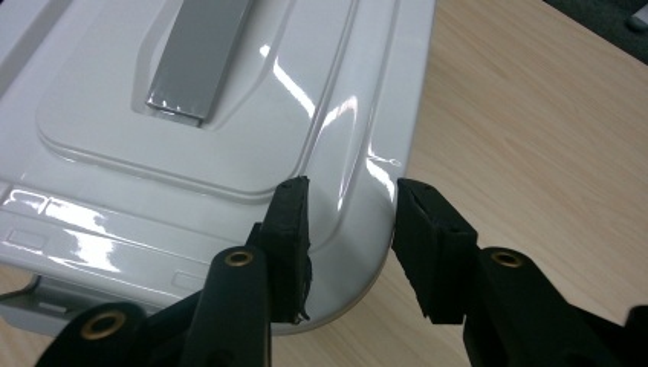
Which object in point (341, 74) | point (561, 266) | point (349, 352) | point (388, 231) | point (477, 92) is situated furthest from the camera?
point (477, 92)

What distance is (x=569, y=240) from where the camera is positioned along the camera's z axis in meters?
0.247

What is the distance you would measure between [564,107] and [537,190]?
9.2 cm

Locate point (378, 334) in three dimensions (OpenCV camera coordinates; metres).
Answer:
(0.036, 0.100, 0.218)

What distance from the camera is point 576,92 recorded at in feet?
0.986

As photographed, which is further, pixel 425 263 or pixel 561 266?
pixel 561 266

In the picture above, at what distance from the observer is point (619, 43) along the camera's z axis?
119.2 cm

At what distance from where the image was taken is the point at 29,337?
211 millimetres

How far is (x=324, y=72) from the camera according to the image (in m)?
0.168

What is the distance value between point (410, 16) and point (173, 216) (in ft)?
0.475

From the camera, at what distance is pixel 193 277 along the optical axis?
0.368 feet

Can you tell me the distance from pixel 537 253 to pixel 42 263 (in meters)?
0.286

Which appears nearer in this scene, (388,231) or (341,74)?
(388,231)

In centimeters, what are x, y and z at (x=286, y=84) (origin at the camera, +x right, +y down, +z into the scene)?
(-1.9, -5.0, 16.8)

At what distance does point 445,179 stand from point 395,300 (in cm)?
10.2

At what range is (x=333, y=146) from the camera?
0.141m

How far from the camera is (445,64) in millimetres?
306
